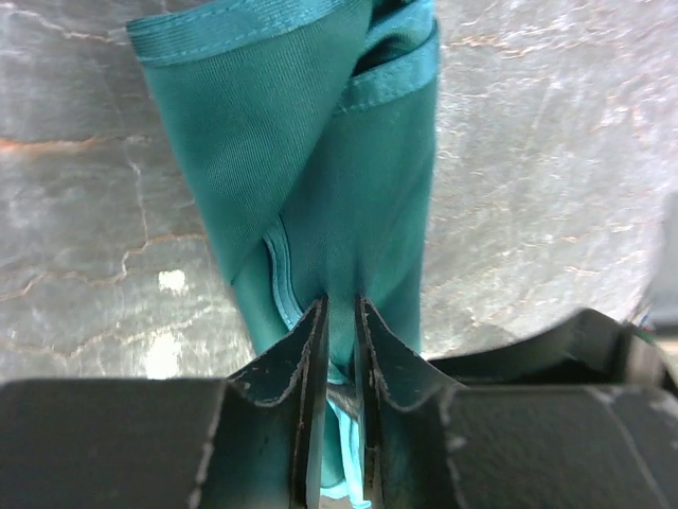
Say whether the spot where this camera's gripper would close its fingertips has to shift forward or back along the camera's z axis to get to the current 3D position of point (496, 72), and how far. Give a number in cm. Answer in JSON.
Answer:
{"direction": "forward", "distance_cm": 2.4}

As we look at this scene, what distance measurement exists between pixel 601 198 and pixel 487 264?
112 millimetres

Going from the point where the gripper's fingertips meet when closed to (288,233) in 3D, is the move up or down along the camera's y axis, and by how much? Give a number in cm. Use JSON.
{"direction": "up", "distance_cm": 2.6}

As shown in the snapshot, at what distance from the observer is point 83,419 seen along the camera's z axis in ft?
0.10

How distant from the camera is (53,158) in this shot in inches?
4.10

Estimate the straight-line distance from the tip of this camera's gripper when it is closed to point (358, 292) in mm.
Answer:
14

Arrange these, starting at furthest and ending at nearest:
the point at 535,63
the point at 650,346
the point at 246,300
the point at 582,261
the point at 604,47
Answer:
the point at 582,261, the point at 604,47, the point at 535,63, the point at 246,300, the point at 650,346

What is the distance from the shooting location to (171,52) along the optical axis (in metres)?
0.10

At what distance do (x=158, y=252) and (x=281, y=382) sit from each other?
76 mm

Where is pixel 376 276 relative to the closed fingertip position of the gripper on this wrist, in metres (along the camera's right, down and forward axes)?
(0.014, -0.011, 0.017)

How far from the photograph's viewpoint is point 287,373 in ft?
0.27

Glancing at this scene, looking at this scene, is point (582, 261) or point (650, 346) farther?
point (582, 261)

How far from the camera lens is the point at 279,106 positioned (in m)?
0.11

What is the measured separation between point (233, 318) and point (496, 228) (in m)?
0.15

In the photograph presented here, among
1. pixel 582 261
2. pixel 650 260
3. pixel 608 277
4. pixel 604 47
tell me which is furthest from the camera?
pixel 650 260

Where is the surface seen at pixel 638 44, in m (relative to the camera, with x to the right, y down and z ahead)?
(0.157, -0.114, 0.220)

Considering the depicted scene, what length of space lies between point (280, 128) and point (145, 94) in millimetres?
36

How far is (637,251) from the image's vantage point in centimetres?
38.3

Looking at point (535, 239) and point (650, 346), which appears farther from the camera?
point (535, 239)

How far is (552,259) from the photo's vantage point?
29.0 centimetres

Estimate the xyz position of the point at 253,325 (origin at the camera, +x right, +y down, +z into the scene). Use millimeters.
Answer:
(-35, 27, 161)

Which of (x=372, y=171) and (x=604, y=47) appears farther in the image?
(x=604, y=47)

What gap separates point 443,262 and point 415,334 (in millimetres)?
40

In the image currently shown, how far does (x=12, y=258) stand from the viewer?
110 millimetres

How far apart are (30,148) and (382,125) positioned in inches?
3.77

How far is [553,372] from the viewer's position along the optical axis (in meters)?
0.12

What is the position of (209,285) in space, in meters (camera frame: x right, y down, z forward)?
(-0.048, 0.010, 0.148)
